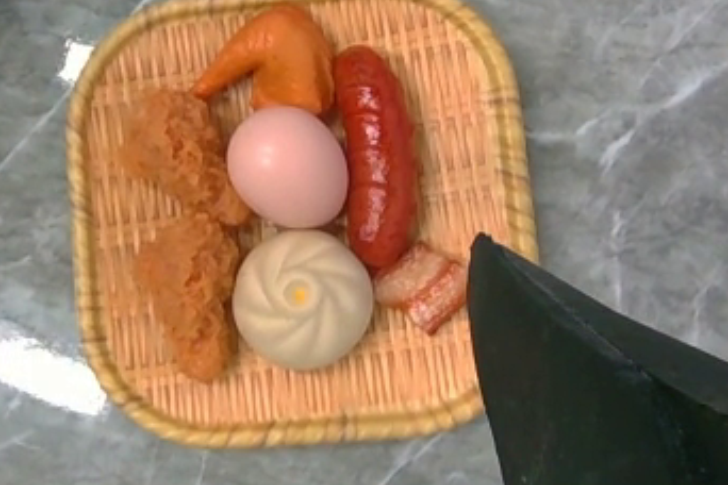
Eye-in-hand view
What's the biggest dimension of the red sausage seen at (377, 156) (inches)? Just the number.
3.7
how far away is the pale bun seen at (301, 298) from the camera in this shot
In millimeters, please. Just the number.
338
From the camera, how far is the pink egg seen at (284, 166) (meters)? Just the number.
0.343
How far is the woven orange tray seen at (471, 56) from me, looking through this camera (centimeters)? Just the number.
36.5
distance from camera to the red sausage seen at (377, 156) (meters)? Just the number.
0.352
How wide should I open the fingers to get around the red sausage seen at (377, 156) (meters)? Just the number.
0.030
